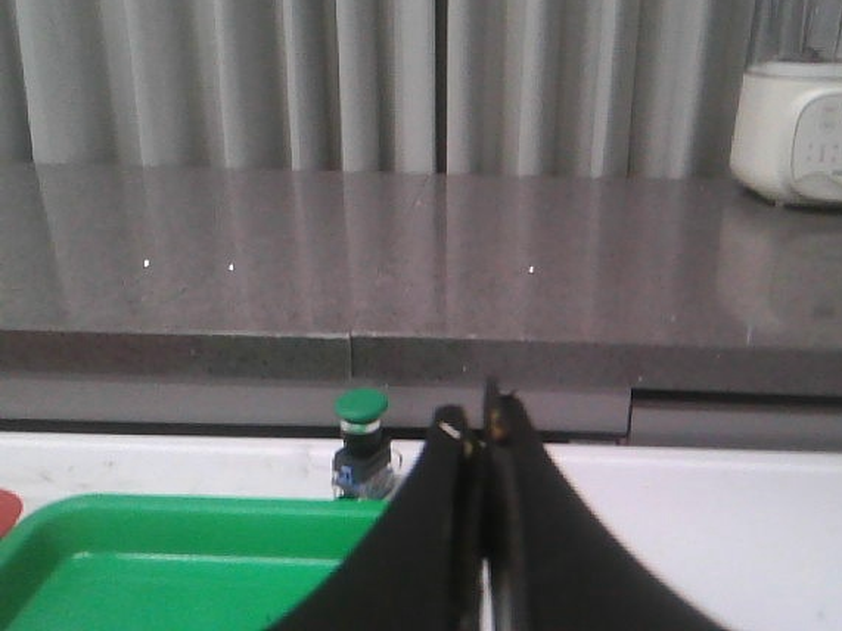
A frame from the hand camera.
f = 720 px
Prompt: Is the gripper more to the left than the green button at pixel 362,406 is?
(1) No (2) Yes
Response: (1)

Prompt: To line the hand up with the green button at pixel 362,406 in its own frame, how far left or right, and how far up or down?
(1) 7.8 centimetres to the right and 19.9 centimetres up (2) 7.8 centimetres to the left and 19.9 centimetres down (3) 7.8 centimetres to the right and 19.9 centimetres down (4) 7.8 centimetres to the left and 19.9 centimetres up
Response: (2)

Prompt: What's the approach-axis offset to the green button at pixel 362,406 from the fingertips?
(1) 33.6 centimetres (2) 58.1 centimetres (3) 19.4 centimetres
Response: (1)

